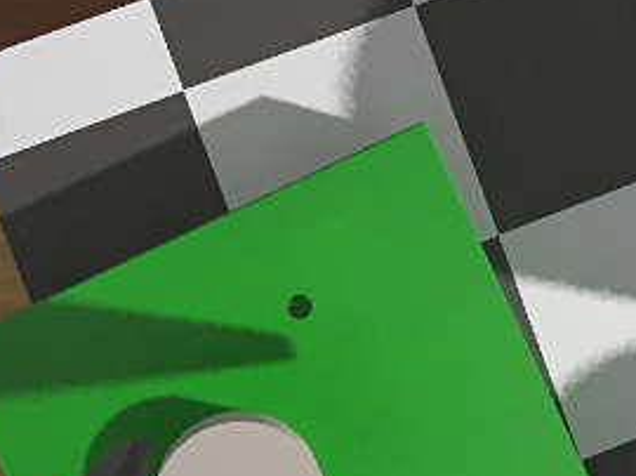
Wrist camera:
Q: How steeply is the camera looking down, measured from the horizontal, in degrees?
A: ~83 degrees.
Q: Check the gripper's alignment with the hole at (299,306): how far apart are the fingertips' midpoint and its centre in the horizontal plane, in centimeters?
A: ~2.5 cm.
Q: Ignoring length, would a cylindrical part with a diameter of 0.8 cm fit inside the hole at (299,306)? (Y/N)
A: N.
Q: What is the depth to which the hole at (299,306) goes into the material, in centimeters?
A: ~0.3 cm.
